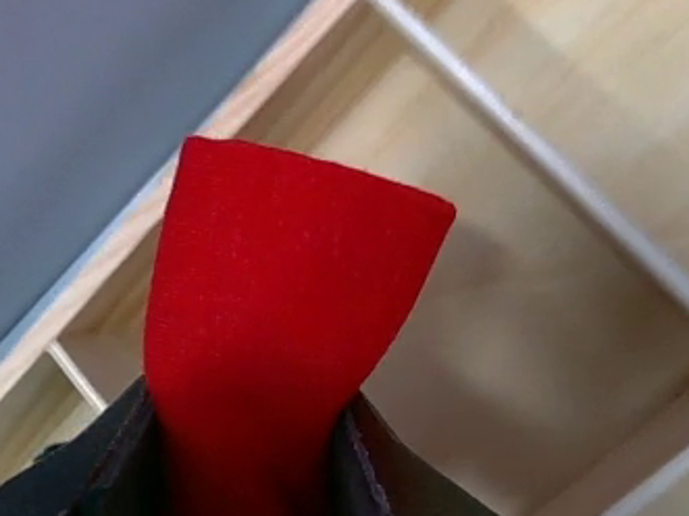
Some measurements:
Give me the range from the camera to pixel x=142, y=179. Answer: About 283 millimetres from the camera.
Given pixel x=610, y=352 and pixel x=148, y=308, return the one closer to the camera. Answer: Pixel x=148, y=308 is the nearer one.
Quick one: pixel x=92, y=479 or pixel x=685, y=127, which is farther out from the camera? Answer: Pixel x=685, y=127 is the farther one.
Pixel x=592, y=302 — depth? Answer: Pixel x=592, y=302 sits about 197 millimetres away.
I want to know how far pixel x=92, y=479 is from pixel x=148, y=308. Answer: Close to 40 millimetres.
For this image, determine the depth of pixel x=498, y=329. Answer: Looks like 203 millimetres.
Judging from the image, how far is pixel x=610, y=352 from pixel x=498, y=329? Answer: Just about 26 millimetres.
